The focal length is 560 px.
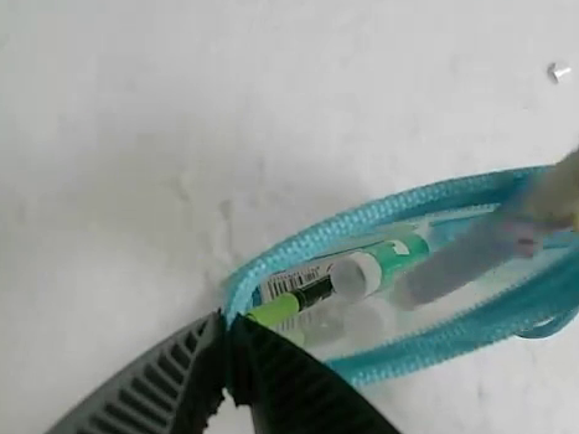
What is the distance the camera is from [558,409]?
31.2 cm

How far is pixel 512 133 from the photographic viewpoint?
1.137ft

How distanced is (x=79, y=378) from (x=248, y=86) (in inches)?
7.84

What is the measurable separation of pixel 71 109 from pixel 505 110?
26.7 centimetres

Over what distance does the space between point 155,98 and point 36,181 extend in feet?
0.290

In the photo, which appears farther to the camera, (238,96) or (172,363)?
(238,96)

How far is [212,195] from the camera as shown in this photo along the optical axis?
0.333 meters

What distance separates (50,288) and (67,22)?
171 millimetres

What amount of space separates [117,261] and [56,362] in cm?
6.5

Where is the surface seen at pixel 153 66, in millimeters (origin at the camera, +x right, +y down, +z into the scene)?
(-86, -96, 350)

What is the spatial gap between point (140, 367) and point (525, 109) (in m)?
0.310

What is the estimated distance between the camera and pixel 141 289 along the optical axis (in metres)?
0.319

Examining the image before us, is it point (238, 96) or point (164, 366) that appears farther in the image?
point (238, 96)

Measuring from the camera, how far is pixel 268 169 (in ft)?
1.107

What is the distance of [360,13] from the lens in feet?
1.186

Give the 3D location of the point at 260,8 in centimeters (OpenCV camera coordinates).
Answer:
(-1.9, -13.5, 36.1)

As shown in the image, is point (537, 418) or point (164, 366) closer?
point (164, 366)

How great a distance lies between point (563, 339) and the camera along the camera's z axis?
1.051 feet

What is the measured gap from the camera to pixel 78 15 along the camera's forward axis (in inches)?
14.04

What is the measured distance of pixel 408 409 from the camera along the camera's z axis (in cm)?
31.0

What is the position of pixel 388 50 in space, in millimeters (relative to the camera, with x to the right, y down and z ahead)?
(62, -105, 356)
